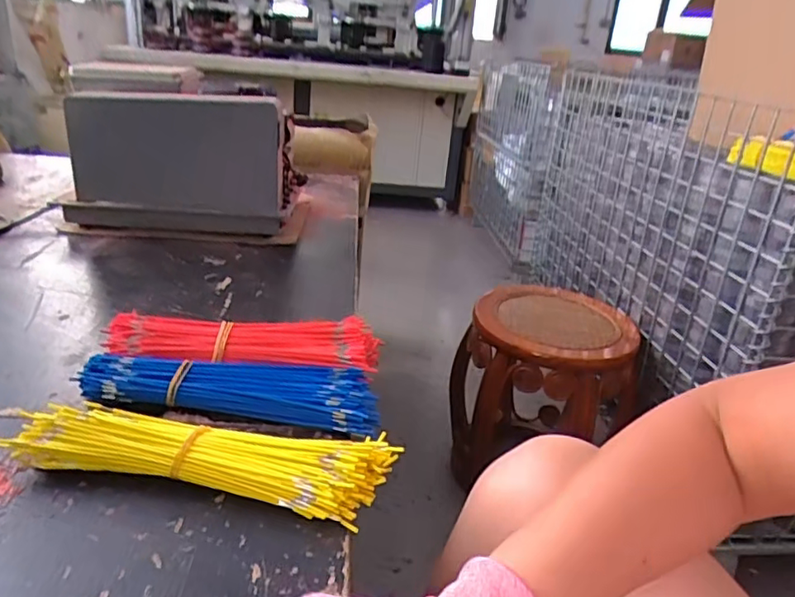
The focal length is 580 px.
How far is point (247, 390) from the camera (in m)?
0.491
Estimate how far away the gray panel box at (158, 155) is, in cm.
84.7
